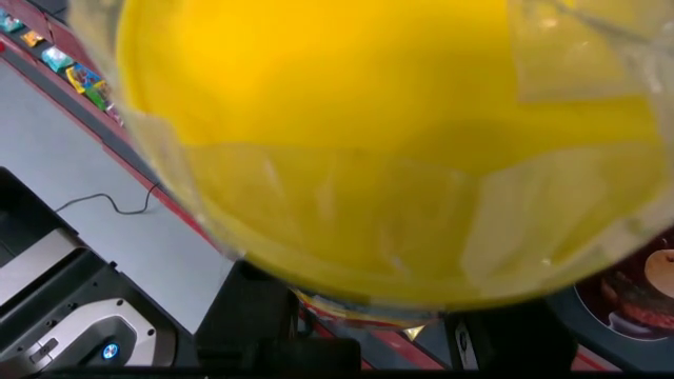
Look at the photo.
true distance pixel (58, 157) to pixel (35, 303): 139 centimeters
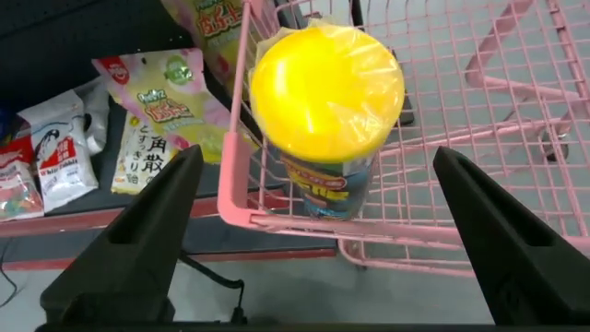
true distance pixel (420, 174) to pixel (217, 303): 75 centimeters
